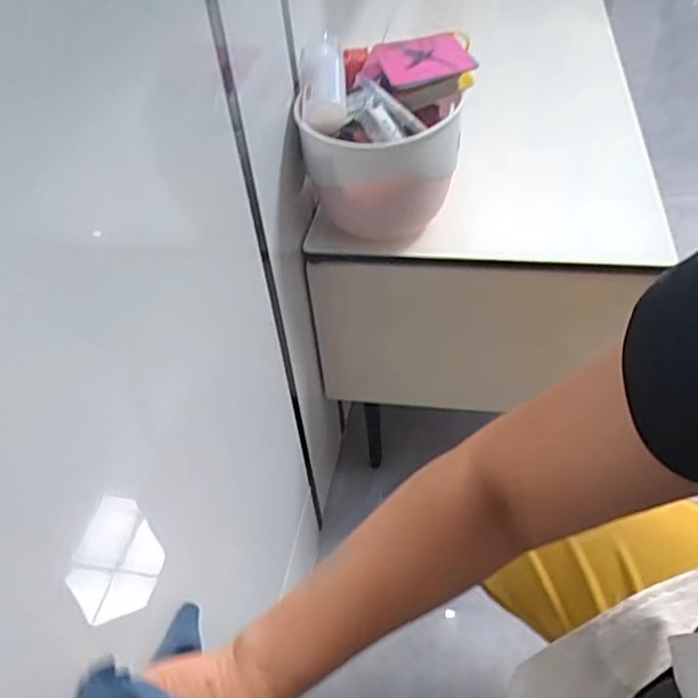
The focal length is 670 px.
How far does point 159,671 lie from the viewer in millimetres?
421

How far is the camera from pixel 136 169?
0.694 metres

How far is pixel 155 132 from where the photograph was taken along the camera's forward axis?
64.7 cm

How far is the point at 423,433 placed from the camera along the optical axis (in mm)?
1073

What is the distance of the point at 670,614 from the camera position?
504mm

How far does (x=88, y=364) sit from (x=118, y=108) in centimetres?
36.6

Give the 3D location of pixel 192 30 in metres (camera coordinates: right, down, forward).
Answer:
(-0.121, -0.245, 0.512)

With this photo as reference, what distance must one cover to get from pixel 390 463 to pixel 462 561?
0.688 metres

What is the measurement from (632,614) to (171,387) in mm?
632

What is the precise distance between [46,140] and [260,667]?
55.7cm

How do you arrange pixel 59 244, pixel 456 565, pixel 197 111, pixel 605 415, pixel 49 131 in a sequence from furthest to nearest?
1. pixel 59 244
2. pixel 49 131
3. pixel 197 111
4. pixel 456 565
5. pixel 605 415

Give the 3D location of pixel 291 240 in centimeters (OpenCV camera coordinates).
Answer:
(-6.8, -12.8, 78.2)

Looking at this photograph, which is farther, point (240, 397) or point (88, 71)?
point (240, 397)

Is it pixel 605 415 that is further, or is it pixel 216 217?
pixel 216 217

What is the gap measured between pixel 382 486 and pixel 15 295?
1.978ft

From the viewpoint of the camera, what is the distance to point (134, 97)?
0.618 metres

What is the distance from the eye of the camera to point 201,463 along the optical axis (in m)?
0.996

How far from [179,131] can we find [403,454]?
64.1cm

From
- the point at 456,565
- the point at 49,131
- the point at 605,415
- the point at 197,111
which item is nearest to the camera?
the point at 605,415

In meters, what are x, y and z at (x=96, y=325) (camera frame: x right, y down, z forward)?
(-0.318, -0.029, 0.838)

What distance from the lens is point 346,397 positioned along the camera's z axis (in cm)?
91.4

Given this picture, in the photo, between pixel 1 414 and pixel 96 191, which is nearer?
pixel 96 191

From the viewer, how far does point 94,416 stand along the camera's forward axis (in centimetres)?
91.2
